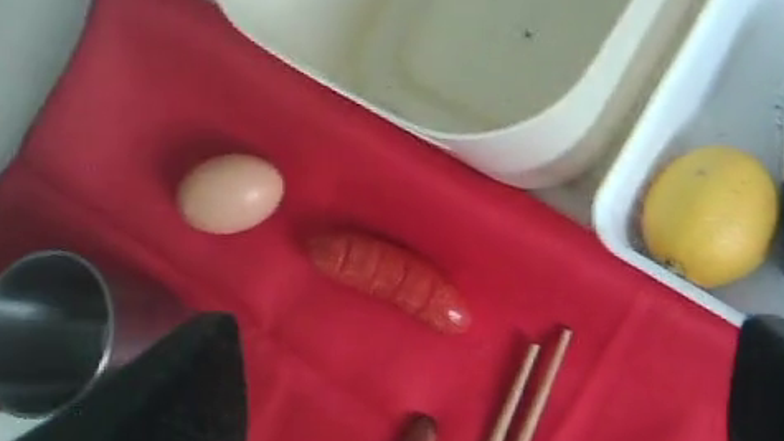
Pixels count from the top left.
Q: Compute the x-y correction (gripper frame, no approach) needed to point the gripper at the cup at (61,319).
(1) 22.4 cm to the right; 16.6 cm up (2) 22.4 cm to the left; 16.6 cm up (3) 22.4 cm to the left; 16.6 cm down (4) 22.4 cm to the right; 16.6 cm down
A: (3)
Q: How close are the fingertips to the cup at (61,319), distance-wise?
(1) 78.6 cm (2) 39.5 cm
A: (2)
